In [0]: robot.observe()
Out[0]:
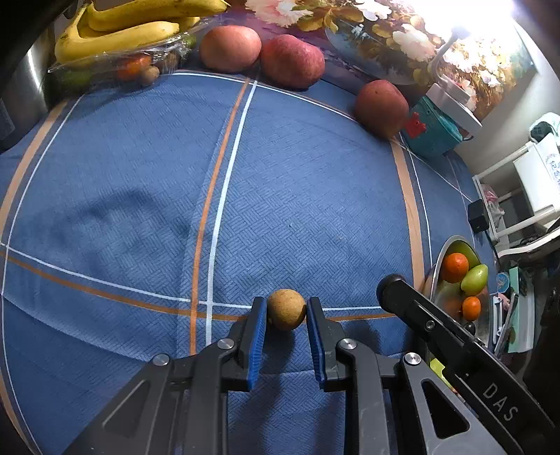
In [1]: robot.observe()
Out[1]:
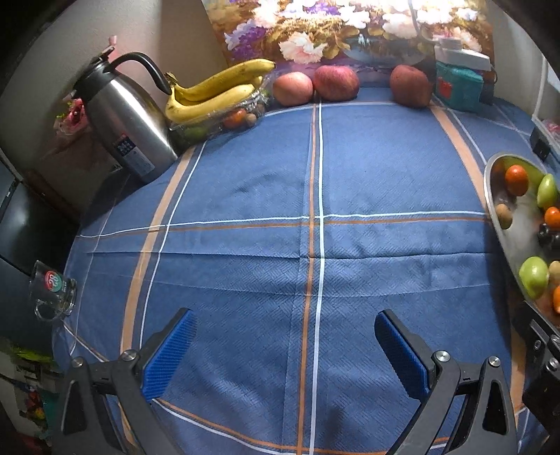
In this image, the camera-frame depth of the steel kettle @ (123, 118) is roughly 23.1 cm.
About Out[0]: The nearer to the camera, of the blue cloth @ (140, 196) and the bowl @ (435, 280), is the blue cloth.
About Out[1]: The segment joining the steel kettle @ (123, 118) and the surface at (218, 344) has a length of 36.6 cm.
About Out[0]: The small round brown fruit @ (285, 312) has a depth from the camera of 11.4 cm.
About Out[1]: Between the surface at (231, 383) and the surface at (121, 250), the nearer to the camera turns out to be the surface at (231, 383).
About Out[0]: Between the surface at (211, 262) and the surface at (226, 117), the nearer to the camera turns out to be the surface at (211, 262).
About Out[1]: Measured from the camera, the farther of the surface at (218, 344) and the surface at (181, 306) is the surface at (181, 306).
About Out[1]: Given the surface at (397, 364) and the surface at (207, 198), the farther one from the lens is the surface at (207, 198).
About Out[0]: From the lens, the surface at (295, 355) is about 13.1 cm away.
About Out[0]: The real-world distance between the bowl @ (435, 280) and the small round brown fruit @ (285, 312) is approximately 14.5 cm.
